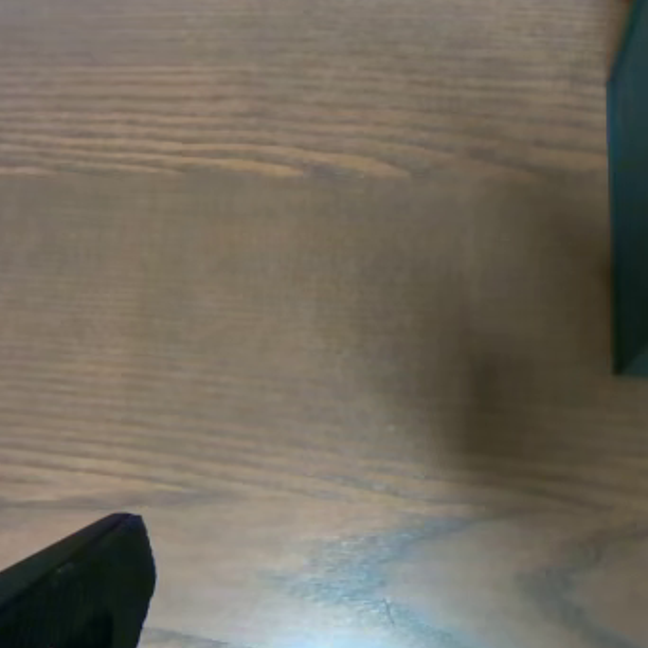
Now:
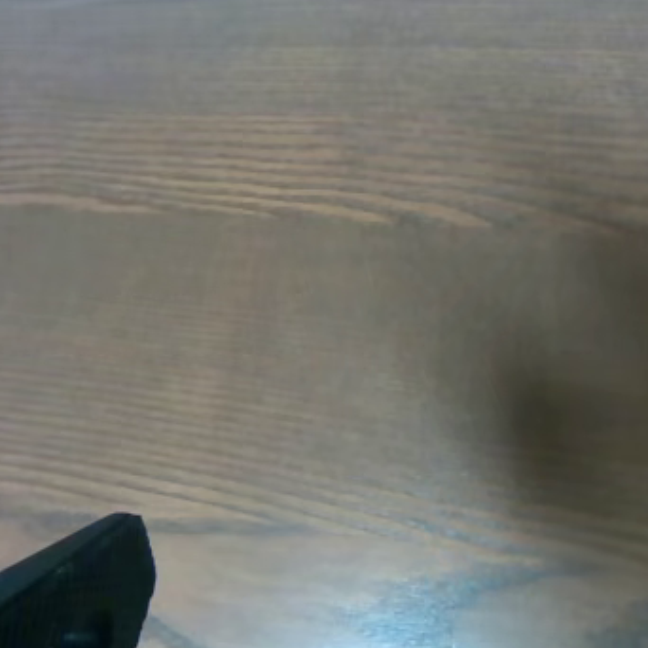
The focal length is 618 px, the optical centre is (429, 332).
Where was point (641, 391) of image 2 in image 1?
[563, 334]
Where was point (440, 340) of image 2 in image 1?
[360, 294]
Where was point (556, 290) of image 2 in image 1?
[476, 238]
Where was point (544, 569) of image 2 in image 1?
[474, 516]
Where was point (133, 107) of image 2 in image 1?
[16, 58]
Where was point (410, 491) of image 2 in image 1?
[336, 449]
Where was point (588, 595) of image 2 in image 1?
[517, 538]
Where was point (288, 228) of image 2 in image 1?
[196, 185]
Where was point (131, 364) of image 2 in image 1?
[32, 337]
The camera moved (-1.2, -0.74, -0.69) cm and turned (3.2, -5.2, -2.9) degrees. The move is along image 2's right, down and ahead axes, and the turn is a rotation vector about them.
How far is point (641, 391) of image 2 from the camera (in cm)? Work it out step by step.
Match in image 1: (563, 334)
Lens distortion: small
With the camera's turn undone = (563, 334) rotated by (-3.2, 5.2, 2.9) degrees = (622, 377)
Parallax in x = 622 - 641 = -19 px
Pixels from centre = 622 - 429 = 193 px
Depth = (focal length · move right - pixels from centre · move ahead) / parallax = (618 · (-1.2) - 193 · (-0.69)) / (-19) = (-741.6 - (-133.17)) / (-19) = -608.43 / (-19) = 32.0 cm
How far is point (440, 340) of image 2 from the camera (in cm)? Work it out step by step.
Match in image 1: (360, 294)
Lens distortion: small
With the camera's turn undone = (360, 294) rotated by (-3.2, 5.2, 2.9) degrees = (418, 327)
Parallax in x = 418 - 440 = -22 px
Pixels from centre = 418 - 429 = -11 px
Depth = (focal length · move right - pixels from centre · move ahead) / parallax = (618 · (-1.2) - (-11) · (-0.69)) / (-22) = (-741.6 - 7.59) / (-22) = -749.19 / (-22) = 34.1 cm
